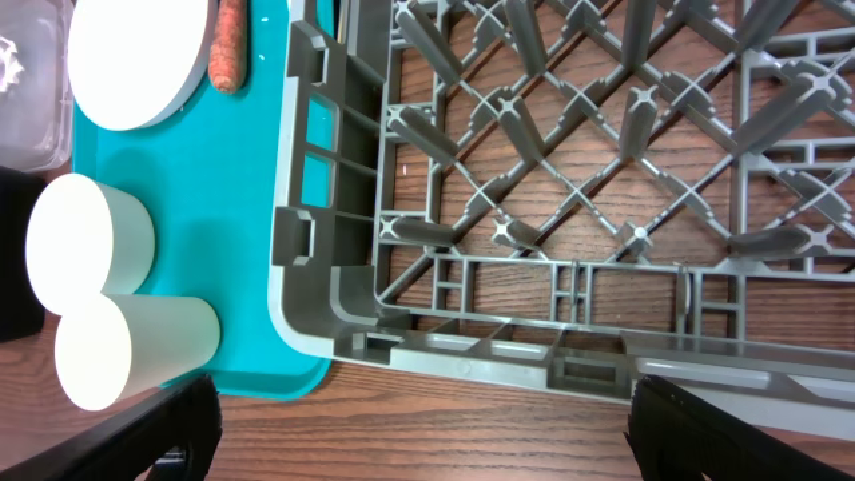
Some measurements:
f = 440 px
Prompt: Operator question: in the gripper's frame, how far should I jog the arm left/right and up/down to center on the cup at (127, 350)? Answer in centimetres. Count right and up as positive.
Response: (-18.9, -10.7)

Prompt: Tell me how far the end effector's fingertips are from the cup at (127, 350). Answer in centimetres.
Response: 26.2

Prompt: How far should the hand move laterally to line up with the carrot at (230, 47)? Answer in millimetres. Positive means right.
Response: -153

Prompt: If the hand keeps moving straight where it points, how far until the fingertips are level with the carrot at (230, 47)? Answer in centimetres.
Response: 29.5

